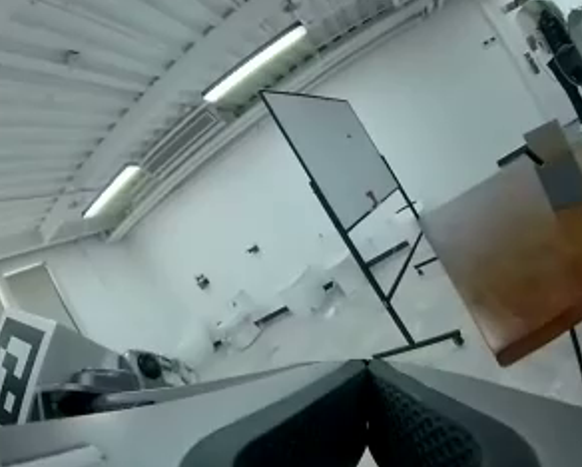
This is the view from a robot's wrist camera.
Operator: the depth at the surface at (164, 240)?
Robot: About 4.99 m
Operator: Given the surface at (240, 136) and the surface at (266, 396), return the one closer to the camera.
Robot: The surface at (266, 396)
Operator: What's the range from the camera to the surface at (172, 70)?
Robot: About 2.54 m
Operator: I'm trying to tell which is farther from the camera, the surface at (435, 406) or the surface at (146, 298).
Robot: The surface at (146, 298)
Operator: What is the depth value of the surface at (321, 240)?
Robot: About 3.95 m
